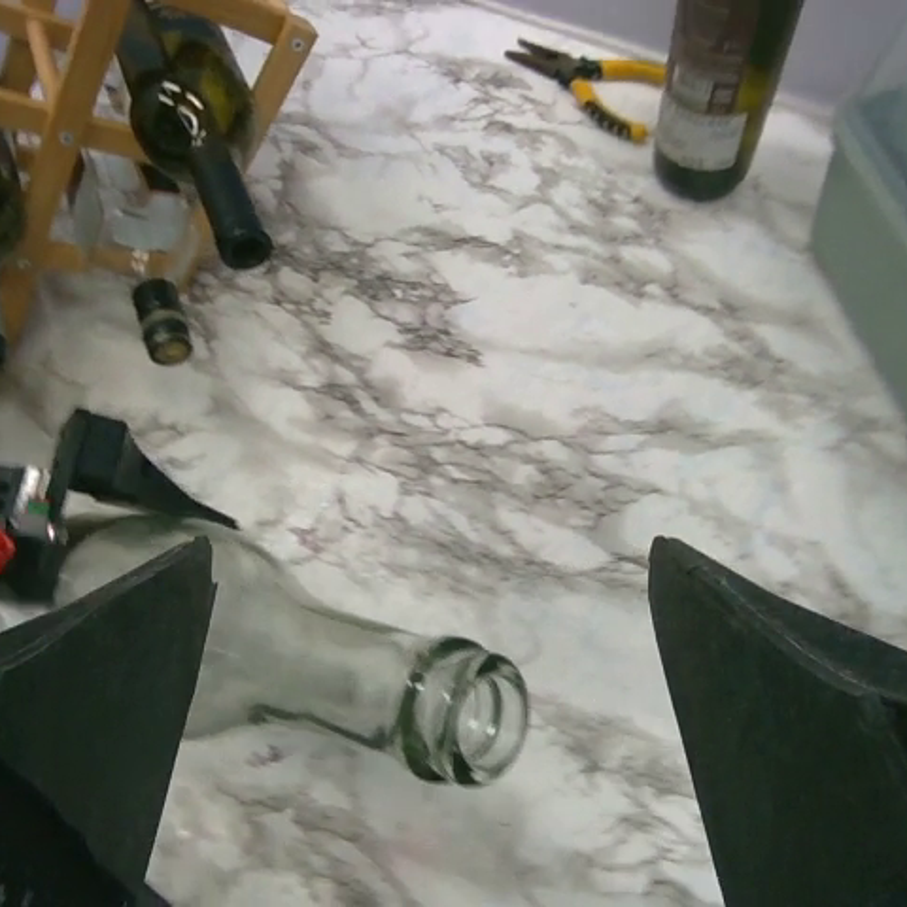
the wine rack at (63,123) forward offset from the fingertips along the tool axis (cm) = 35.0
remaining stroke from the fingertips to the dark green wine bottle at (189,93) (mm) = 350
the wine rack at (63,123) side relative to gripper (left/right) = left
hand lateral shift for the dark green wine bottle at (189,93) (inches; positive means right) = -5.7
